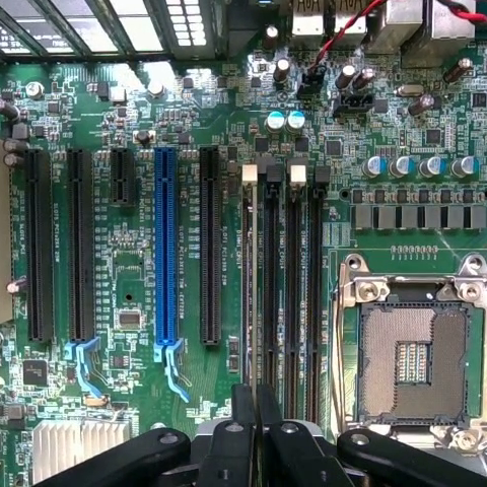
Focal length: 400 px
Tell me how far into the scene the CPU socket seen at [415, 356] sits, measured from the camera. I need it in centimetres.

Roughly 18.8 centimetres.

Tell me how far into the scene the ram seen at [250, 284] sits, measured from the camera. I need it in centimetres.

Roughly 19.1 centimetres.

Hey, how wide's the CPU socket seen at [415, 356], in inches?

Best guess: 1.9 inches.

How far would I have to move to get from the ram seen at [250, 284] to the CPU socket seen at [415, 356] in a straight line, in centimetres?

8.6 centimetres or so.

